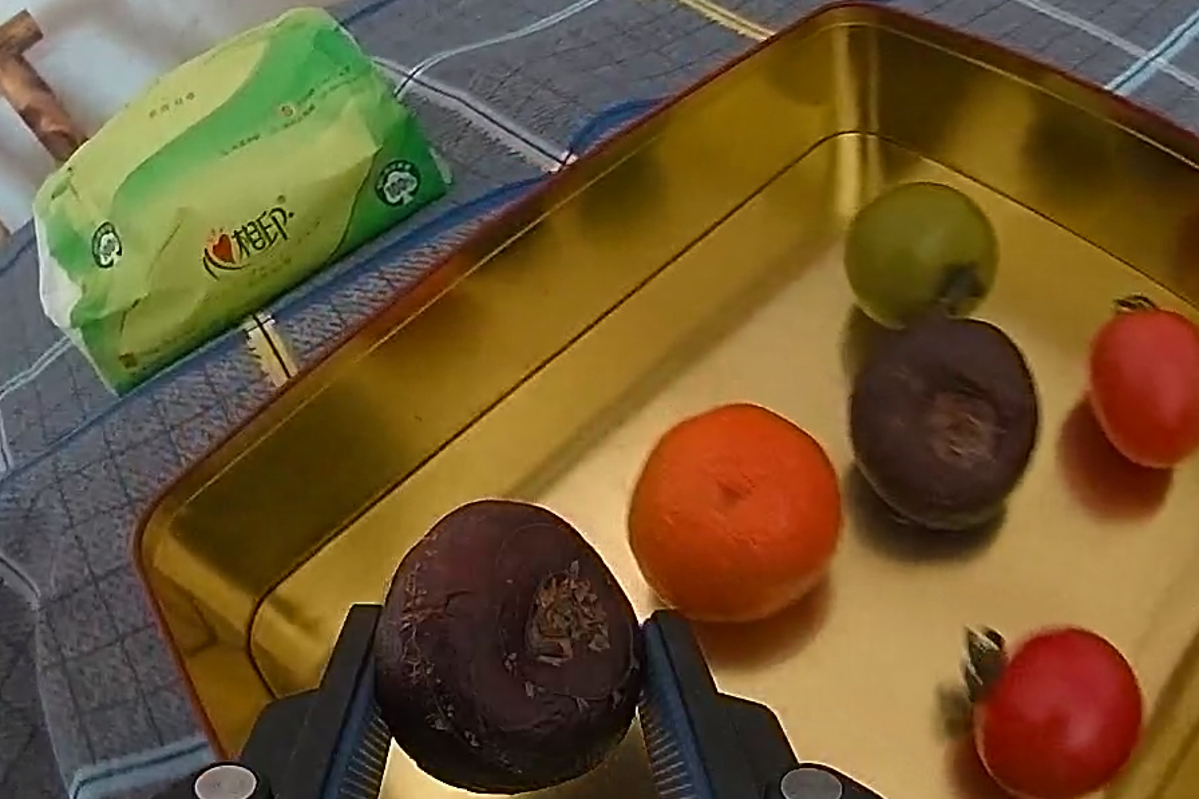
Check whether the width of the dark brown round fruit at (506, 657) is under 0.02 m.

no

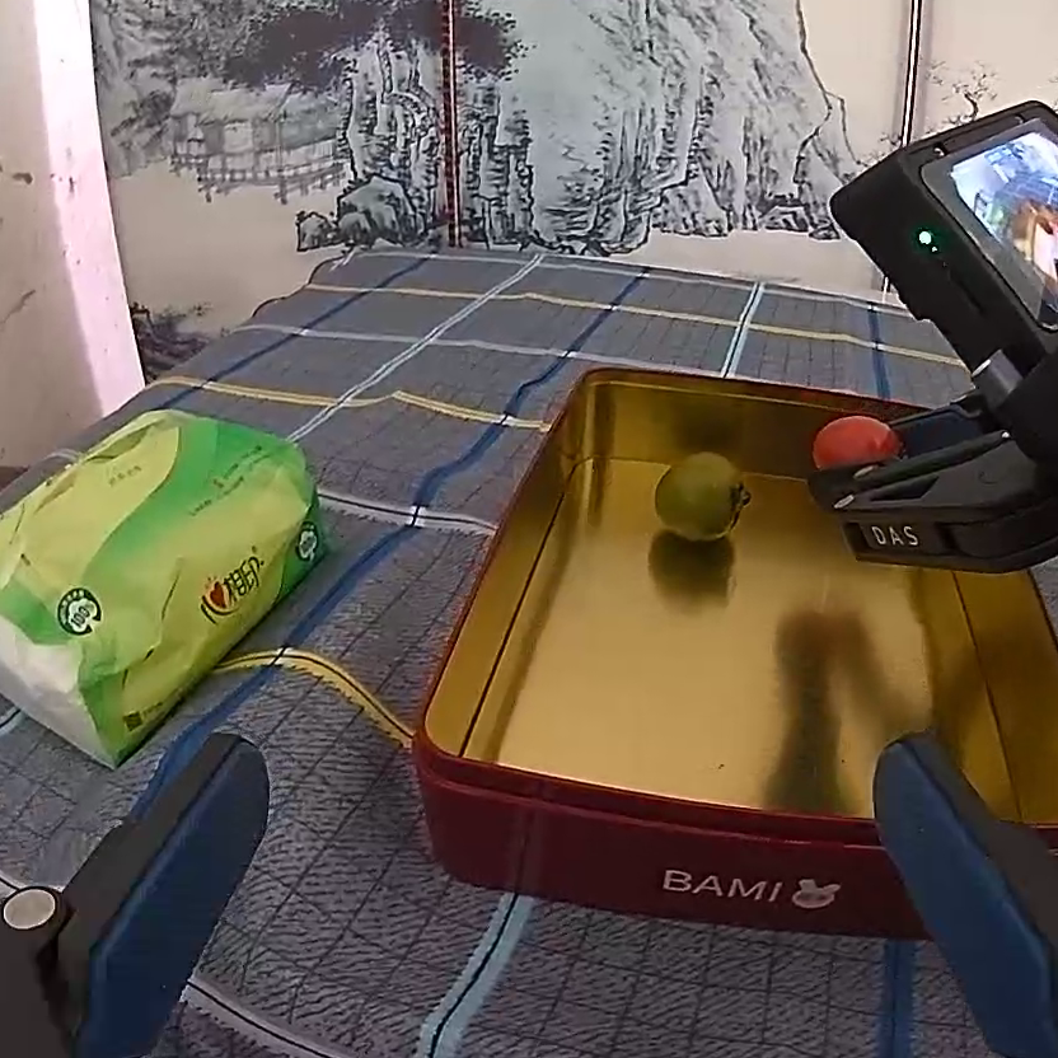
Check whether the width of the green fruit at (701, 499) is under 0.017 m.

no

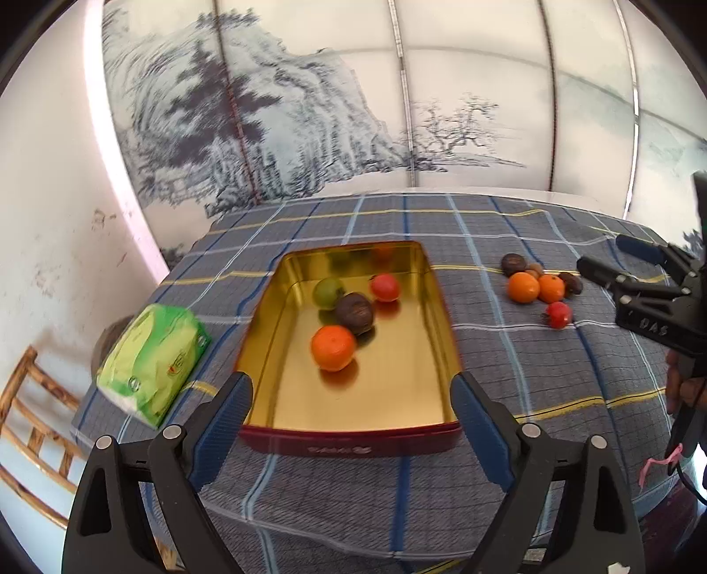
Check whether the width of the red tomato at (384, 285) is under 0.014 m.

no

